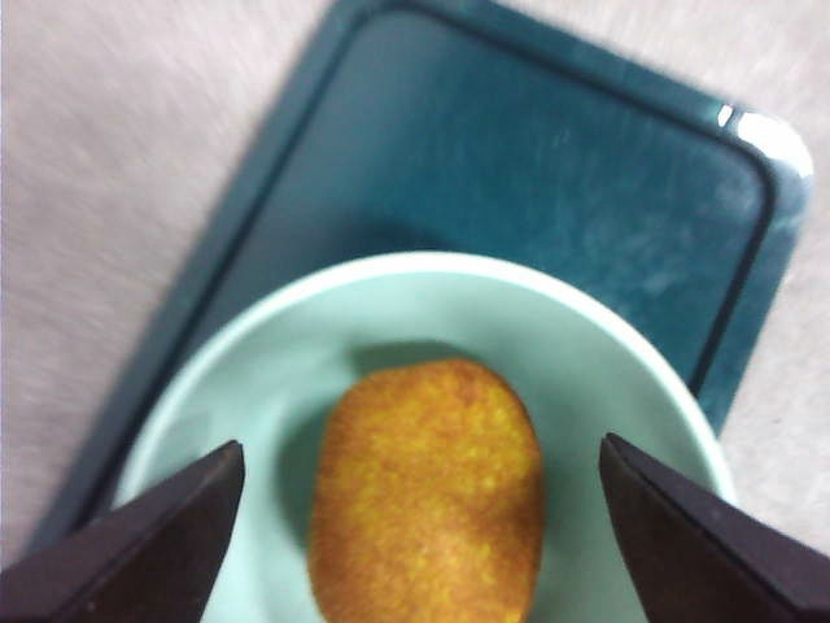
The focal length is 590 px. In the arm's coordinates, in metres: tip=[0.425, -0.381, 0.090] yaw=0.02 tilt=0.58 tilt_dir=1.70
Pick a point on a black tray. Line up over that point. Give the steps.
Black tray: pixel (457, 126)
Going straight down, the gripper lands at: (434, 452)
Offset right in the image ≈ 0.006 m
Offset up in the image ≈ 0.102 m
Image right, in the arm's axes = (cos(yaw), sin(yaw)) = (cos(0.02), sin(0.02)) = (1.000, 0.020)
Image up, in the arm's axes = (-sin(yaw), cos(yaw)) = (-0.020, 1.000)
Move = offset right × image right + offset up × image up = 0.006 × (1.000, 0.020) + 0.102 × (-0.020, 1.000) = (0.004, 0.102) m
Goal = tip + move = (0.425, -0.381) + (0.004, 0.102) = (0.429, -0.279) m
Distance to move = √(0.004² + 0.102²) = 0.102 m
Lined up already (within 0.02 m)? 0.102 ≥ 0.02, so no
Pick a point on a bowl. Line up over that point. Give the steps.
Bowl: pixel (263, 383)
Going straight down, the gripper lands at: (434, 452)
Offset right in the image ≈ -0.044 m
Offset up in the image ≈ 0.017 m
Image right, in the arm's axes = (cos(yaw), sin(yaw)) = (cos(0.02), sin(0.02)) = (1.000, 0.020)
Image up, in the arm's axes = (-sin(yaw), cos(yaw)) = (-0.020, 1.000)
Move = offset right × image right + offset up × image up = -0.044 × (1.000, 0.020) + 0.017 × (-0.020, 1.000) = (-0.044, 0.016) m
Goal = tip + move = (0.425, -0.381) + (-0.044, 0.016) = (0.381, -0.365) m
Distance to move = √((-0.044)² + 0.016²) = 0.047 m
Lined up already (within 0.02 m)? 0.047 ≥ 0.02, so no
